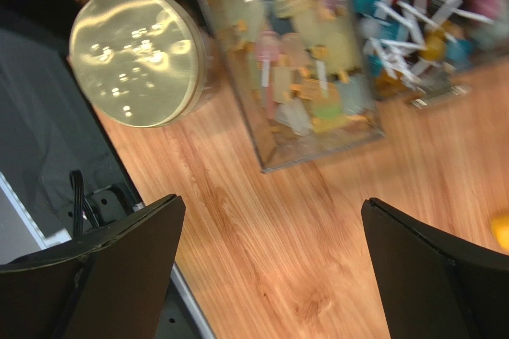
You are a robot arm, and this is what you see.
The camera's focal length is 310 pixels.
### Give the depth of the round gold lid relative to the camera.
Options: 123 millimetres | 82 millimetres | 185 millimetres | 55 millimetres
185 millimetres

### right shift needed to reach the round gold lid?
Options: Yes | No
No

